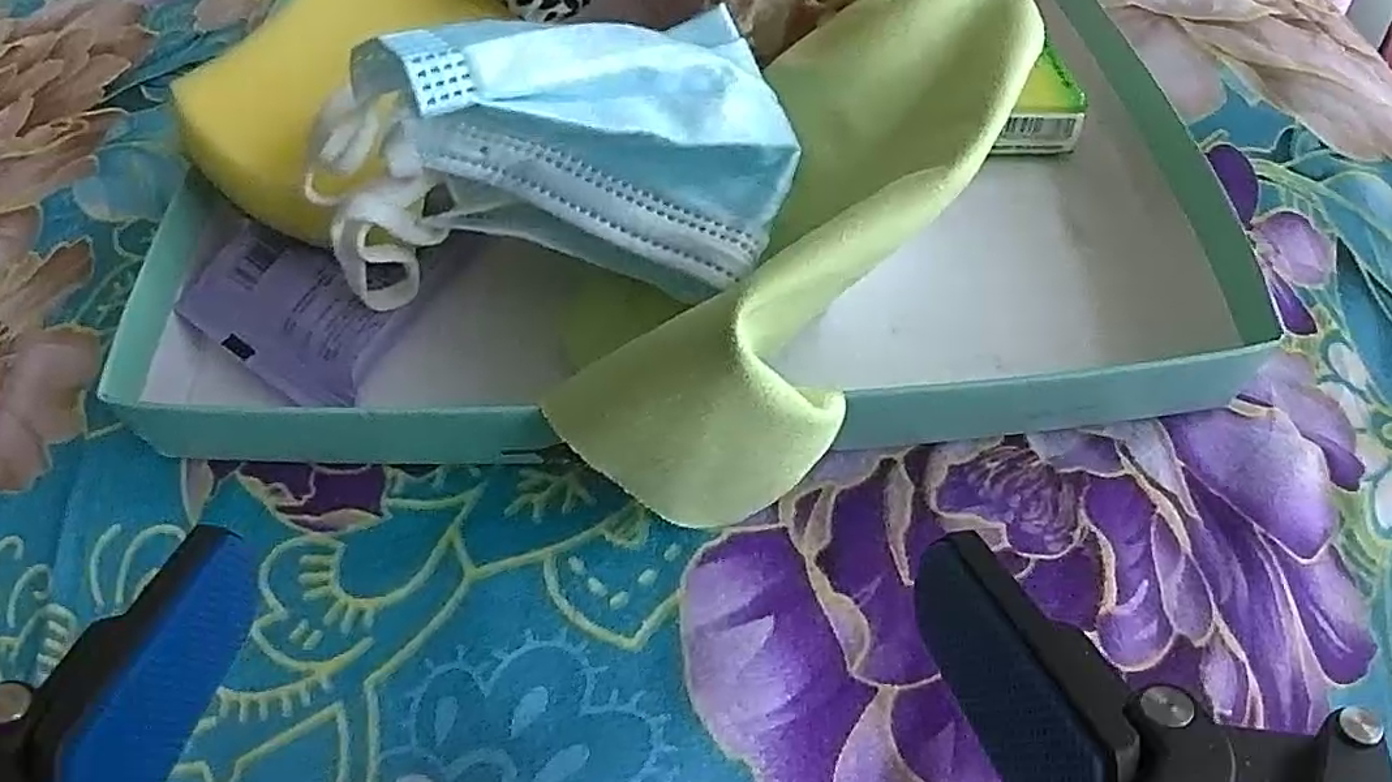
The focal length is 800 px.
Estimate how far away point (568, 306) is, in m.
0.192
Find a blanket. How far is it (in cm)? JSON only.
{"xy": [545, 777], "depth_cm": 13.3}
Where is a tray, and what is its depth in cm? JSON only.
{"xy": [1087, 288], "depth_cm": 18.5}
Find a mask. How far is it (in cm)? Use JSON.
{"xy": [639, 153], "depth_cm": 16.5}
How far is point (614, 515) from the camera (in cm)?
17.0
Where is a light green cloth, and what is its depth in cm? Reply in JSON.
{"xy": [899, 94], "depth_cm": 17.1}
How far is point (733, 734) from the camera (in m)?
0.135
